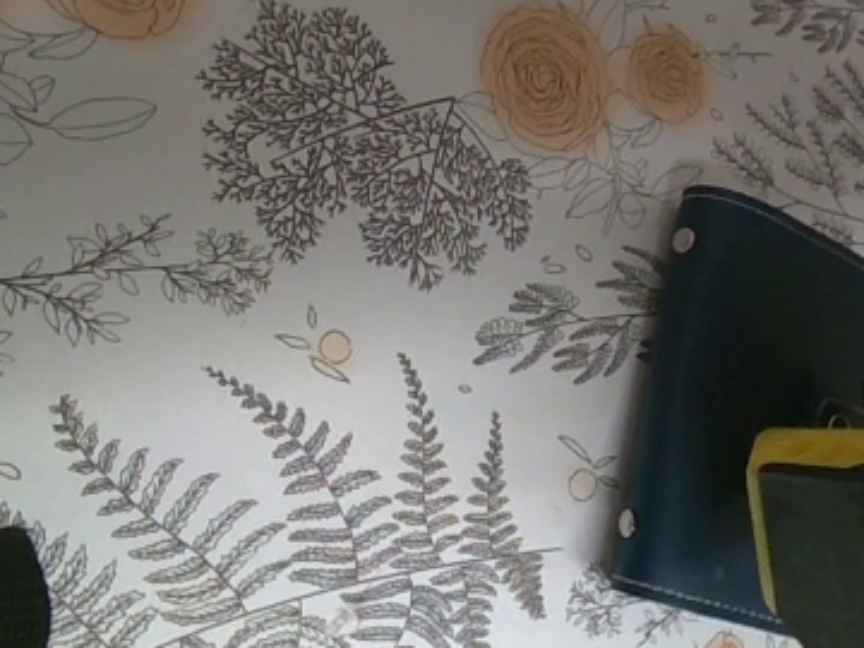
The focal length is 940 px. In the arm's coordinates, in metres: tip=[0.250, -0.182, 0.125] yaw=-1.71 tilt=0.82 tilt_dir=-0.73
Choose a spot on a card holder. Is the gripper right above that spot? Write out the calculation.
Card holder: pixel (774, 330)
Going straight down, the gripper lands at: (208, 495)
Error right in the image ≈ 0.144 m
Error up in the image ≈ 0.035 m
Image right, in the arm's axes = (cos(yaw), sin(yaw)) = (cos(-1.71), sin(-1.71)) = (-0.139, -0.990)
Image up, in the arm's axes = (-sin(yaw), cos(yaw)) = (0.990, -0.139)
Move = error right * image right + error up * image up = 0.144 * (-0.139, -0.990) + 0.035 * (0.990, -0.139) = (0.015, -0.147) m
New position = tip + move = (0.250, -0.182) + (0.015, -0.147) = (0.265, -0.329) m
Distance to move = sqrt(0.015^2 + (-0.147)^2) = 0.148 m
Lined up (within 0.02 m)? 0.148 >= 0.02, so no
